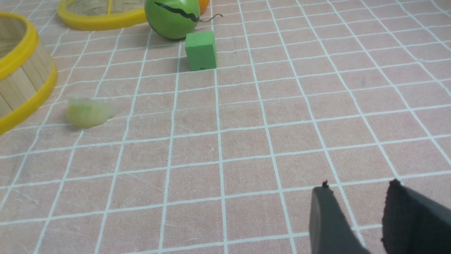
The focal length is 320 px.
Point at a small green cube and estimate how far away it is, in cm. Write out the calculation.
Pixel: (199, 42)
Endpoints: (198, 32), (202, 68)
Size in pixels = sqrt((202 - 198)**2 + (68 - 32)**2) = 36 px
Physical size ~ 4.7 cm
Distance = focal length * physical size / size in pixels = 320 * 4.7 / 36 = 41.8 cm
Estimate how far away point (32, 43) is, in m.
0.39
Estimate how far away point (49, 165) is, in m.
0.32
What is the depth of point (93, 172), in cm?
30.8
